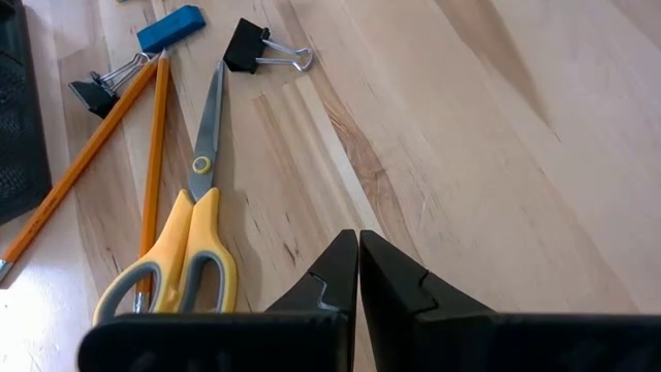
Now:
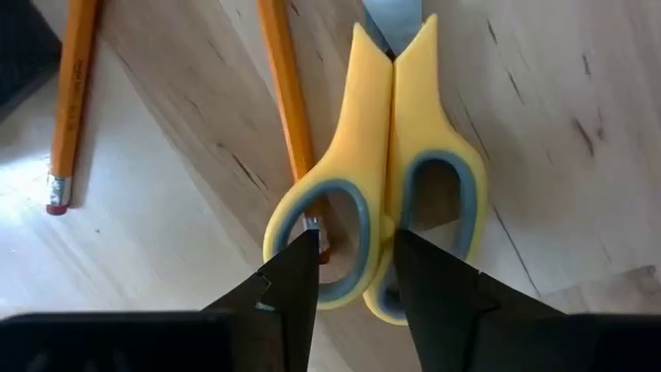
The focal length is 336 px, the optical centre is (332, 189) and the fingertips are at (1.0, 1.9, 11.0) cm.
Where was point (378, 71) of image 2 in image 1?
[184, 209]
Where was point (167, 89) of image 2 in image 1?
[93, 216]
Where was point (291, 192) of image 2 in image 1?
[125, 271]
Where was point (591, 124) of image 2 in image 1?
[292, 247]
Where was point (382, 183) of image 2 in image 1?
[176, 268]
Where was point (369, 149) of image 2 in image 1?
[172, 248]
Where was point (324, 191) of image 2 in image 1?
[147, 273]
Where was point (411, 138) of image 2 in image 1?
[195, 244]
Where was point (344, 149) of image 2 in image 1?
[159, 246]
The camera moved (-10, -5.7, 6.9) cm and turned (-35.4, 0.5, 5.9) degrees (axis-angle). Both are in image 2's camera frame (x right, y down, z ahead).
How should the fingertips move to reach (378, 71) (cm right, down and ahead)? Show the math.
In image 1: (184, 209)
Lens distortion: small
Without the rotation = (184, 209) rotated by (35.4, -0.5, -5.9) degrees = (148, -1)
Disparity in x = 148 - 378 = -230 px
Pixels from centre = 148 - 332 = -184 px
Depth = (focal length × move right - pixels from centre × move ahead) / disparity = (336 × (-10) - (-184) × 6.9) / (-230) = (-3360 - (-1269.6)) / (-230) = -2090.4 / (-230) = 9.1 cm
Right of the camera = (x - centre x) × depth / focal length = (378 - 332) × 9.1 / 336 = 1.2 cm
Down from the camera = (y - centre y) × depth / focal length = (71 - 189) × 9.1 / 336 = -3.2 cm
Offset = (right, down, depth) - fingertips = (1.2, -3.2, 9.1) - (1.0, 1.9, 11.0) = (0.2, -5.1, -1.9) cm
Between the fingers? no
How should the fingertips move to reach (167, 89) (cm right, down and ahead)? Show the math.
In image 1: (93, 216)
Lens distortion: small
Without the rotation = (93, 216) rotated by (35.4, -0.5, -5.9) degrees = (49, 20)
Disparity in x = 49 - 167 = -118 px
Pixels from centre = 49 - 332 = -283 px
Depth = (focal length × move right - pixels from centre × move ahead) / disparity = (336 × (-10) - (-283) × 6.9) / (-118) = (-3360 - (-1952.7)) / (-118) = -1407.3 / (-118) = 11.9 cm
Right of the camera = (x - centre x) × depth / focal length = (167 - 332) × 11.9 / 336 = -5.8 cm
Down from the camera = (y - centre y) × depth / focal length = (89 - 189) × 11.9 / 336 = -3.5 cm
Offset = (right, down, depth) - fingertips = (-5.8, -3.5, 11.9) - (1.0, 1.9, 11.0) = (-6.8, -5.4, 0.9) cm
Between the fingers? no
